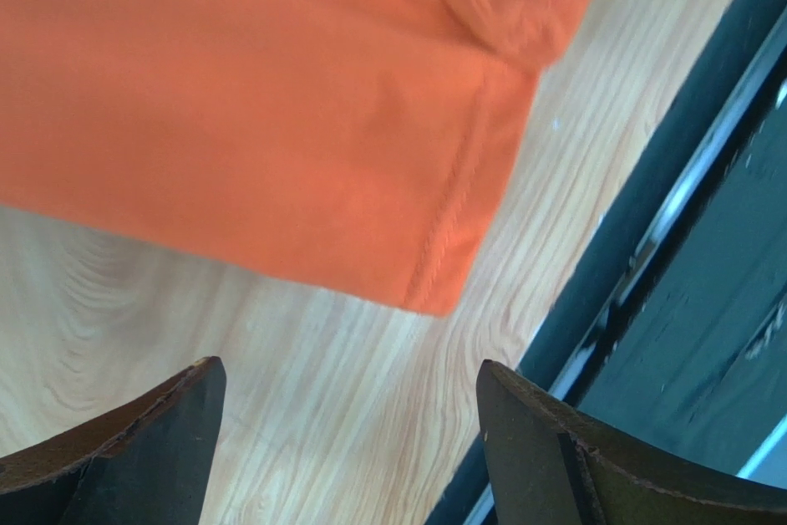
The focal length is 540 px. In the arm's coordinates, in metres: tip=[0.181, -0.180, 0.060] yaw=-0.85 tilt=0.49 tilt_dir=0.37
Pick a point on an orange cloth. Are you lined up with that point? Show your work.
Orange cloth: at (273, 135)
Going straight down, the gripper lands at: (325, 297)
Offset right in the picture ~ -0.016 m
Offset up in the picture ~ 0.058 m
Picture right, in the arm's axes = (cos(yaw), sin(yaw)) = (cos(-0.85), sin(-0.85)) = (0.660, -0.751)
Picture up, in the arm's axes = (-sin(yaw), cos(yaw)) = (0.751, 0.660)
Move = offset right * picture right + offset up * picture up = -0.016 * (0.660, -0.751) + 0.058 * (0.751, 0.660) = (0.033, 0.050) m
Target = tip + move = (0.181, -0.180) + (0.033, 0.050) = (0.214, -0.130) m
Length of the move = sqrt(0.033**2 + 0.050**2) = 0.060 m
Lined up (within 0.02 m)? 0.060 >= 0.02, so no
